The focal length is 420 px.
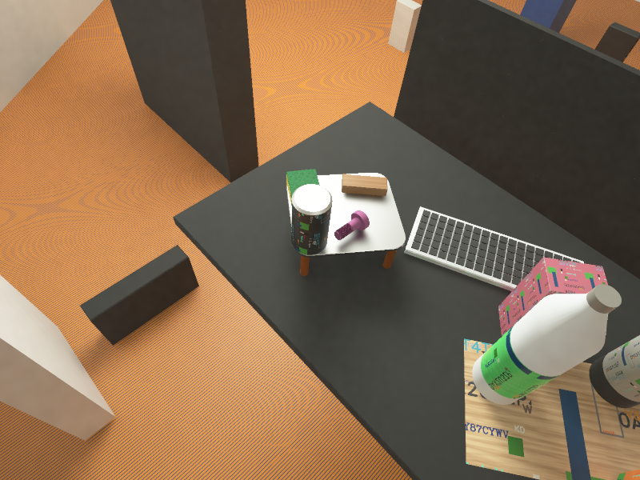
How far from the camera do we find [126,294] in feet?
5.075

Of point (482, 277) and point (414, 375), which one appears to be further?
point (482, 277)

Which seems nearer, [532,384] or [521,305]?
[532,384]

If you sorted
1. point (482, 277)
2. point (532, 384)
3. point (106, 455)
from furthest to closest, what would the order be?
point (106, 455)
point (482, 277)
point (532, 384)

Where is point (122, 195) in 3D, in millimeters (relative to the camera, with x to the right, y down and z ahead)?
(-1013, -228, 2132)

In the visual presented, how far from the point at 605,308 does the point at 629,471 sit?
352 millimetres

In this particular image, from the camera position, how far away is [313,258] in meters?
0.852

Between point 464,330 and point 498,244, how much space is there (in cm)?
21.9

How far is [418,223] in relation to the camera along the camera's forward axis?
905 millimetres

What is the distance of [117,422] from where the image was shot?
1517 millimetres

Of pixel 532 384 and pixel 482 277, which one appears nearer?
pixel 532 384

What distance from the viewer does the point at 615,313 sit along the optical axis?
0.821 metres

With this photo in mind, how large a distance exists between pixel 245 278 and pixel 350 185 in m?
0.277

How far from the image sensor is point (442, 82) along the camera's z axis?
115.0 cm

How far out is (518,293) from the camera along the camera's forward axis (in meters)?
0.738

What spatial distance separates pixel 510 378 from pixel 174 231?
173.4 cm

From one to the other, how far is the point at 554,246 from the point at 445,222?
246 mm

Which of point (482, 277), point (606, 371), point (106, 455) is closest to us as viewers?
point (606, 371)

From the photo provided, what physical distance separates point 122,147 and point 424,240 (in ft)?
6.687

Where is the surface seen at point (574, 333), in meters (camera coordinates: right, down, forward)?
(0.309, 0.113, 0.504)

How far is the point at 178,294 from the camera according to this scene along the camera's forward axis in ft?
5.828

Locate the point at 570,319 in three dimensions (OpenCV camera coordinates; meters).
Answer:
(0.305, 0.097, 0.505)

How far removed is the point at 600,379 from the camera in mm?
714
